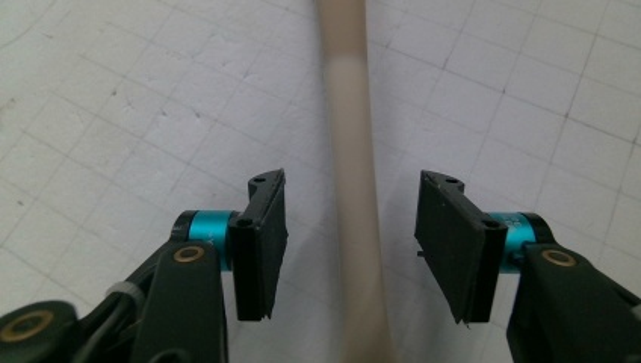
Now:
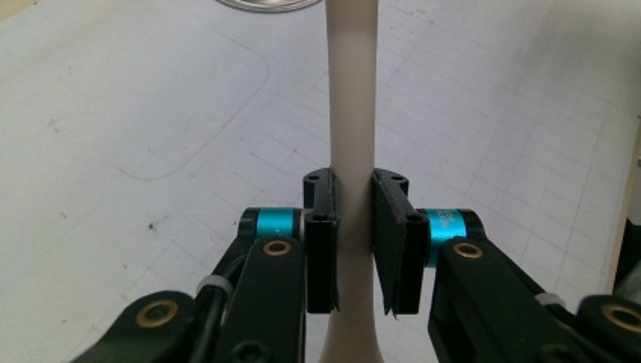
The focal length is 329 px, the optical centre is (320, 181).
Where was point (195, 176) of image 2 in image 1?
[53, 37]
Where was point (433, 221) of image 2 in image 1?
on the gripper
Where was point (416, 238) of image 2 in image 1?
on the gripper
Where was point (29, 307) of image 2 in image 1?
out of view
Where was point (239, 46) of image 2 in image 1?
out of view
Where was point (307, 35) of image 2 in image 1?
out of view
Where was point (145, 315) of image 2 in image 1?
on the gripper
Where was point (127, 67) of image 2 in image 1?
out of view
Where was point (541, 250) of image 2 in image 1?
[616, 61]
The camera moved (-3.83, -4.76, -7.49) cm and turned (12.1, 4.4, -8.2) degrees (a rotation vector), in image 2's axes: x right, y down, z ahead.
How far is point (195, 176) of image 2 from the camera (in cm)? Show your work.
Same point in image 1: (53, 37)
Lens distortion: small
Without the rotation = (53, 37) rotated by (-12.1, -4.4, 8.2) degrees = (51, 71)
Shift in x = 51 − 195 = -144 px
Pixels from centre = 51 − 320 = -269 px
Depth = (focal length × move right − pixels from centre × move ahead) / shift = (329 × (-3.83) − (-269) × (-7.49)) / (-144) = (-1260.07 − 2014.81) / (-144) = -3274.88 / (-144) = 22.7 cm
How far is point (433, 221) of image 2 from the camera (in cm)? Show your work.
Same point in image 1: it moves with the camera, so can't triangulate
Depth by eye ≈ 7.8 cm
